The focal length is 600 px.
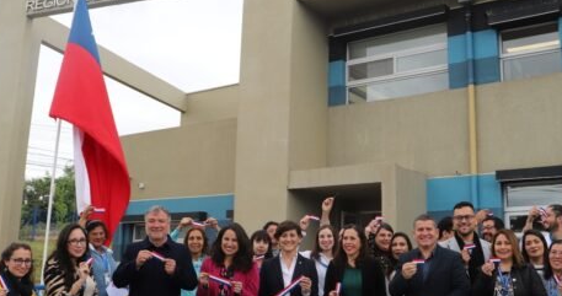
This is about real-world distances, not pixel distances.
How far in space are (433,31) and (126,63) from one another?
9.15 metres

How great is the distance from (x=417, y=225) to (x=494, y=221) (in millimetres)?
1464

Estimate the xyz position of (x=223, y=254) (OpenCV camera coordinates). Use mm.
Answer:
(-516, 966, 5452)

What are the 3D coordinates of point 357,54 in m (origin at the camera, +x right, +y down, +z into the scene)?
(1.66, -2.03, 12.93)

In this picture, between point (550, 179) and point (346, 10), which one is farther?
point (346, 10)

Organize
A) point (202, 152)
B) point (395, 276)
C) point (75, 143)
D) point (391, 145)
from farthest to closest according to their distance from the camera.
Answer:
1. point (202, 152)
2. point (391, 145)
3. point (75, 143)
4. point (395, 276)

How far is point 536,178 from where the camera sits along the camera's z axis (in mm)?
9954

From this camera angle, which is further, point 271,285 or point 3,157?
point 3,157

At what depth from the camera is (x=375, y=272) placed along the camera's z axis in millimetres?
5394

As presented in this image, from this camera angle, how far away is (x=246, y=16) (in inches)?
507

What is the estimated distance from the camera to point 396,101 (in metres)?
12.0

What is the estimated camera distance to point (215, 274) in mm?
5370

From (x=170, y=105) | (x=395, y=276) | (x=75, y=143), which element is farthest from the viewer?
(x=170, y=105)

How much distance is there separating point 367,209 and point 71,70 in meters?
6.80

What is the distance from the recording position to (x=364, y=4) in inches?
489

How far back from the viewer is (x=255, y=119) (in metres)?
12.3

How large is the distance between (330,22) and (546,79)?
16.1 ft

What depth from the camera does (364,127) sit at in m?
12.3

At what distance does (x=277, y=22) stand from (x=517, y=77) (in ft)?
16.0

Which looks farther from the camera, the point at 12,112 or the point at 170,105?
the point at 170,105

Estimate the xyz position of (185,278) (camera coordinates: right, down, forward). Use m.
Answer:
(-0.81, 1.11, 5.17)

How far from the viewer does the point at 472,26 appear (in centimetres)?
1124

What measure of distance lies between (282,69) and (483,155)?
428 cm
